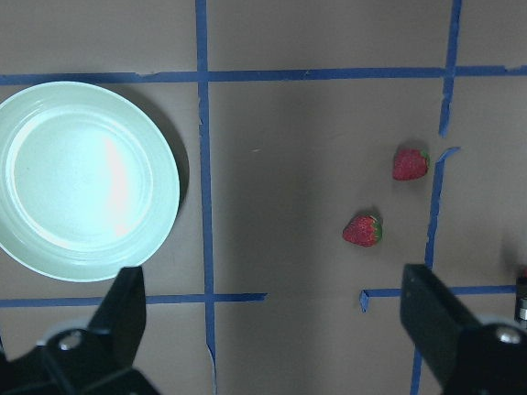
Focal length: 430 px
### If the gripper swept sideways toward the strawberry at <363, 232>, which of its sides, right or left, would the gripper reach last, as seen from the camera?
Right.

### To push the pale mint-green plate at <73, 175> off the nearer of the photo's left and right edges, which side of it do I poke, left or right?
Right.

